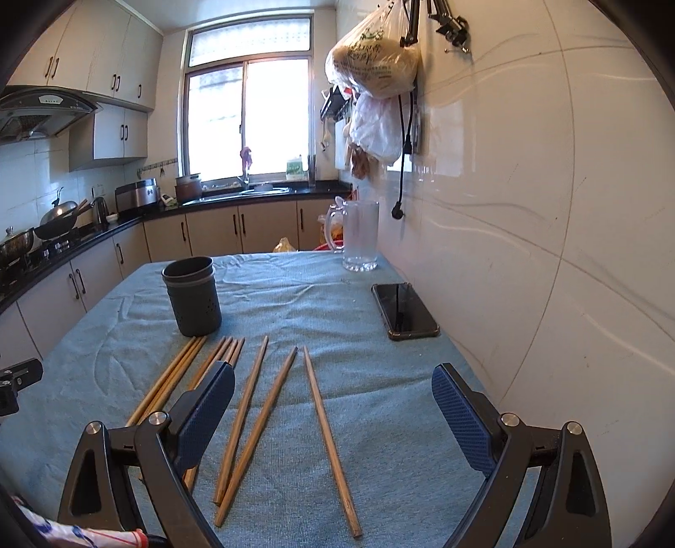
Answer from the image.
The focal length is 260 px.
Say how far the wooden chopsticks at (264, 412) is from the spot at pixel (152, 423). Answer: Approx. 18.8 cm.
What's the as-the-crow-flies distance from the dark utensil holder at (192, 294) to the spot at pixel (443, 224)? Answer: Approx. 52.4 cm.
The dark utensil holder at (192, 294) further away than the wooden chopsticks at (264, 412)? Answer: Yes.
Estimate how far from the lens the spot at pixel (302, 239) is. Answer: Approx. 159.5 cm.
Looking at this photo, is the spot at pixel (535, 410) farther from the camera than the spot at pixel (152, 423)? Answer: Yes.
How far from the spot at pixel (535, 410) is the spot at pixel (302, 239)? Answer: Approx. 150.4 cm.
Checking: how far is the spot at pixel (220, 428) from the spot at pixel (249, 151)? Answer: Approx. 183.9 cm.
